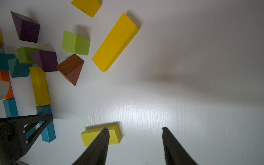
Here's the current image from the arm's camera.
- Ignoring left-right and up-down, how far ahead of the fingers along the gripper's axis is the green cube seen at (76, 42) in millimetres? Roughly is fine. Number only.
= 102
- Can you confirm the brown wedge seen at (70, 68) lies to the right of the end effector?
= no
- how much up/down does the arm need to go, in the end effector's frame, to face the green cube seen at (76, 42) straight on
(in millimetres) Roughly is fine. Number only. Positive means up.
= 72
- how far from the yellow wedge seen at (86, 7) are the gripper tips right now
(in millimetres) Roughly is fine. Number only.
= 187
